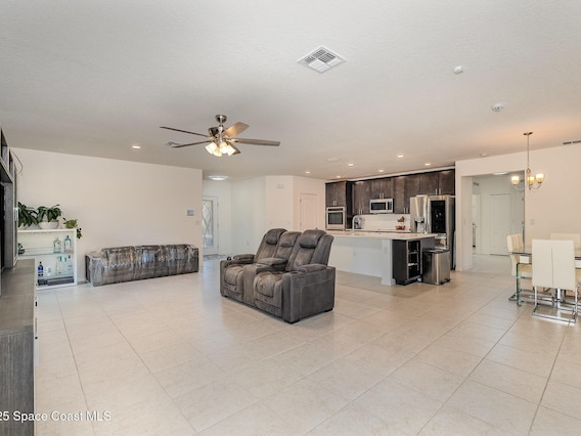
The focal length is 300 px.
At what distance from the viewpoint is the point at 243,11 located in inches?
73.8

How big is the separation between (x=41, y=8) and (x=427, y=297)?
5.28 meters

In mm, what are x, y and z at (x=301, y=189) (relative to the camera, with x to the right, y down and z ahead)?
(341, -856, 9174)

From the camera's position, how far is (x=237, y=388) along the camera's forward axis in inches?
89.5

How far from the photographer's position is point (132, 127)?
13.9 ft

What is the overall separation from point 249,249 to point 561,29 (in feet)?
27.9

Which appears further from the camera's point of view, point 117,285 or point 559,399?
point 117,285

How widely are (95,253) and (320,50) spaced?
5857mm

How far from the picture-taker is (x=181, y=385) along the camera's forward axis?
234 centimetres

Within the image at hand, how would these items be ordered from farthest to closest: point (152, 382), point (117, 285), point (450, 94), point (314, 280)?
point (117, 285) > point (314, 280) > point (450, 94) > point (152, 382)

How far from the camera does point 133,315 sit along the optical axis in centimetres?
400

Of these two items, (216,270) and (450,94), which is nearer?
(450,94)

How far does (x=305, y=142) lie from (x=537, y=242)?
3.56 meters

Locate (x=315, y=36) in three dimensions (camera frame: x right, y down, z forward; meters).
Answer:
(0.18, -1.27, 2.10)

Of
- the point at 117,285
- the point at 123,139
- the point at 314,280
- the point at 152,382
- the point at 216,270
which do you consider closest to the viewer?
the point at 152,382

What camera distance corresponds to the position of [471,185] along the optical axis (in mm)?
7078

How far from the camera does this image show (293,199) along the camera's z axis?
890cm

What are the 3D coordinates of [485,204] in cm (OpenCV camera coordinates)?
(633, -44, 956)

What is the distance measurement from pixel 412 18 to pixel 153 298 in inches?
192

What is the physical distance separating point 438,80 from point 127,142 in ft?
15.4

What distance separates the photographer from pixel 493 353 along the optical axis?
2.75 meters

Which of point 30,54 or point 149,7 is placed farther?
point 30,54

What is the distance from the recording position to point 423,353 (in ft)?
9.09
